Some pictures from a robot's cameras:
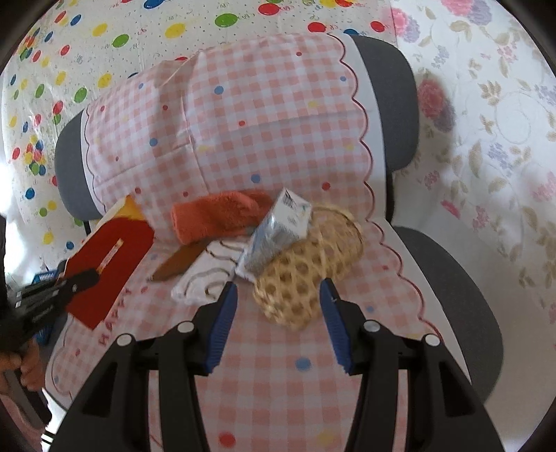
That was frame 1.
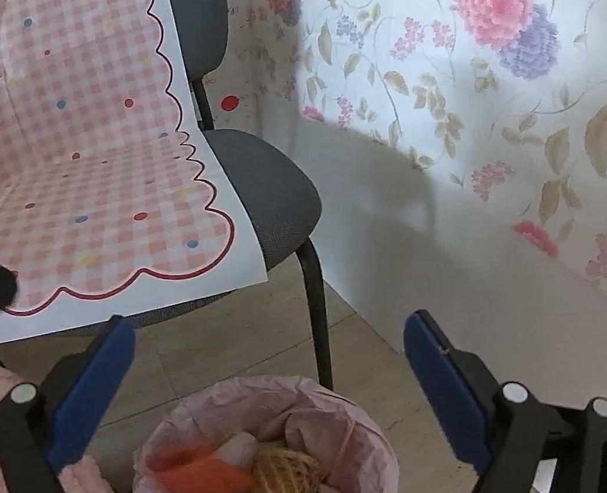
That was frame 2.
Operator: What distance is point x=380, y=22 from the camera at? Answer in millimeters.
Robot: Around 473 mm
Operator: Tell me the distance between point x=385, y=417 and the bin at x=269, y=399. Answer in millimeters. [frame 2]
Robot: Around 357 mm
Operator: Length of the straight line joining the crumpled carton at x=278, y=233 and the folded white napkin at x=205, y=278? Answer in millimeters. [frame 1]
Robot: Around 126 mm
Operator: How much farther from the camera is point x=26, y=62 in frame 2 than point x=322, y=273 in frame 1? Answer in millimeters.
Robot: 192 mm
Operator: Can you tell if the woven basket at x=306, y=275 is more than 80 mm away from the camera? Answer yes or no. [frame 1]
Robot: Yes
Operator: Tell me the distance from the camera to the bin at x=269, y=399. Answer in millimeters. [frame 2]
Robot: Around 409 mm
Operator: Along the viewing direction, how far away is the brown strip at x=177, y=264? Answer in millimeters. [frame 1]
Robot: Around 314 mm
